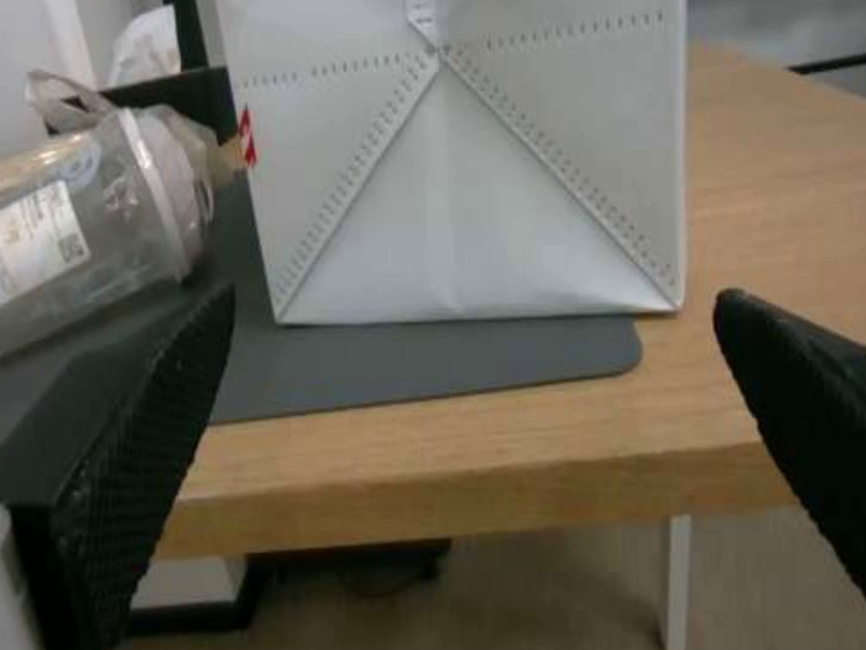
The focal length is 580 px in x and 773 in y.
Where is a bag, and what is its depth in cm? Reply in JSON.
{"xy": [454, 13], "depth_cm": 23.4}
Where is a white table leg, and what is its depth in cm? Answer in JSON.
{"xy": [679, 618], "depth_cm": 94.3}
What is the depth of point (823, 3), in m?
2.660
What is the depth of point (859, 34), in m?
2.691
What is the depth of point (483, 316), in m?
0.263
